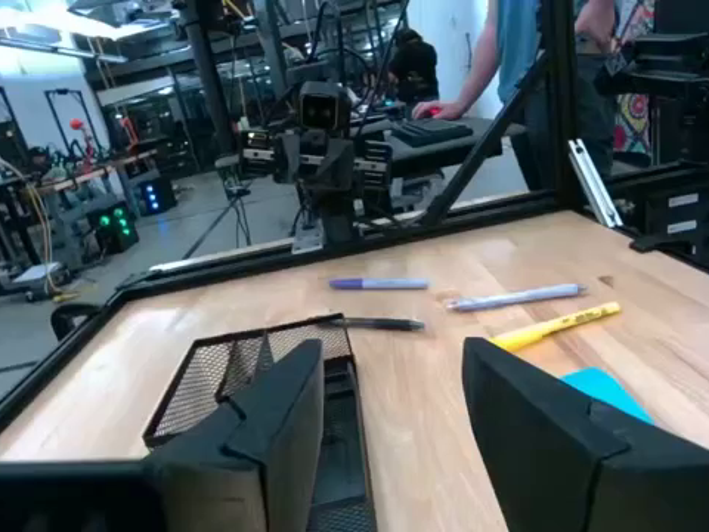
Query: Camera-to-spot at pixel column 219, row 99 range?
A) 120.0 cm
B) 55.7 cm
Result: A) 120.0 cm
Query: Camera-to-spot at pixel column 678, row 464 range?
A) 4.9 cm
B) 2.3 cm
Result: A) 4.9 cm
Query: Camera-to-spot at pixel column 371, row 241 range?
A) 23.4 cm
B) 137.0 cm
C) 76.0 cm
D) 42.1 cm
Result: C) 76.0 cm
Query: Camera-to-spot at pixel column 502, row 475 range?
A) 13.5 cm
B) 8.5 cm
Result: B) 8.5 cm
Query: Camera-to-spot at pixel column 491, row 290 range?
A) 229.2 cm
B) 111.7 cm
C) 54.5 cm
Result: C) 54.5 cm
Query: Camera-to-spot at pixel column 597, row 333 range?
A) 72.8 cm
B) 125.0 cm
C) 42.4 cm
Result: C) 42.4 cm
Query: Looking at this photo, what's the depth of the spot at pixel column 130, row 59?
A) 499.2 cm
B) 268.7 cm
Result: A) 499.2 cm
